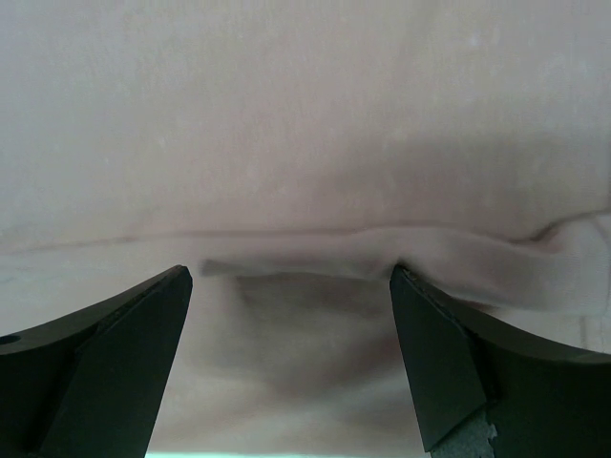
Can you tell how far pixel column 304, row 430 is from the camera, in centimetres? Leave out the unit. 19.1
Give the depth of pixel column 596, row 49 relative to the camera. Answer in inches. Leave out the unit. 5.2
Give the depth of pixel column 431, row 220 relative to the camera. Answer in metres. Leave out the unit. 0.156
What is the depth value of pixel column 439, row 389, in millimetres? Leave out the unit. 98
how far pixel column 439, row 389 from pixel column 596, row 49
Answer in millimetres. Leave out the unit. 131
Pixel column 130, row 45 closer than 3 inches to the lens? no
